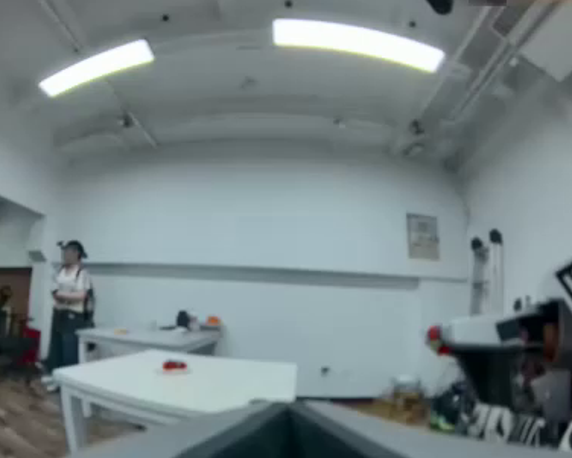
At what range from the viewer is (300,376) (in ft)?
6.914

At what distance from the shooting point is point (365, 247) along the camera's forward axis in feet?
8.096

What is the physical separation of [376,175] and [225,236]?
1922mm

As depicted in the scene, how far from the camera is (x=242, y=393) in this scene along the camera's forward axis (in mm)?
576

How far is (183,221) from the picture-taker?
262.0 cm

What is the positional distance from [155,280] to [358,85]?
3.135 meters

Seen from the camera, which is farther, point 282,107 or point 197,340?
point 282,107

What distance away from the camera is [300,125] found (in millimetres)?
2731

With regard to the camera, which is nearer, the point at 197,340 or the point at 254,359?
the point at 197,340

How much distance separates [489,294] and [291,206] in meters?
2.447

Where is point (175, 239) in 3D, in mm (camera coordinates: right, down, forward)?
(-1281, 85, 2549)

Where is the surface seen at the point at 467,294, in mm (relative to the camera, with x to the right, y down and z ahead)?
(2236, 684, 2296)

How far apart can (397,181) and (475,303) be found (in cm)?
173.9

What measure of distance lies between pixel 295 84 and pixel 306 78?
0.434 feet

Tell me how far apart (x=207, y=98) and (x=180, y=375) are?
2820 millimetres

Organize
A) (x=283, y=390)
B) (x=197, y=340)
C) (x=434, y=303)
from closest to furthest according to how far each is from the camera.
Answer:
(x=283, y=390) → (x=197, y=340) → (x=434, y=303)

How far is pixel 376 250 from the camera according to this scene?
2454 mm

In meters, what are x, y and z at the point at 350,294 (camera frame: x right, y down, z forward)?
(0.714, 0.697, 2.380)

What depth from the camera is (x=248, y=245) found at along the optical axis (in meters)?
2.500

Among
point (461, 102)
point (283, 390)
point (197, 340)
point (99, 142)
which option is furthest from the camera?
point (99, 142)

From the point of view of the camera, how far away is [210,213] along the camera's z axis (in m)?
2.636

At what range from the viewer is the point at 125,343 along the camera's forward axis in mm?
1352

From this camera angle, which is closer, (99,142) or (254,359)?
(254,359)
